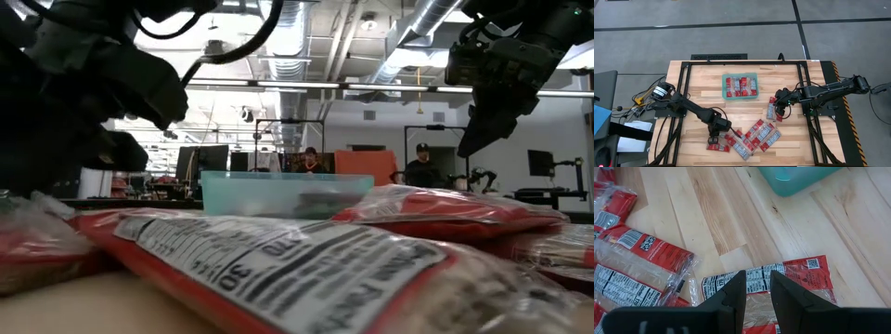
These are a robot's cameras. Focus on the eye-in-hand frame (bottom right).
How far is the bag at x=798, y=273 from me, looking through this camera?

Approx. 17 centimetres

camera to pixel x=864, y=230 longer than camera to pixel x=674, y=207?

No

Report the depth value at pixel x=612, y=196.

Approx. 27 centimetres

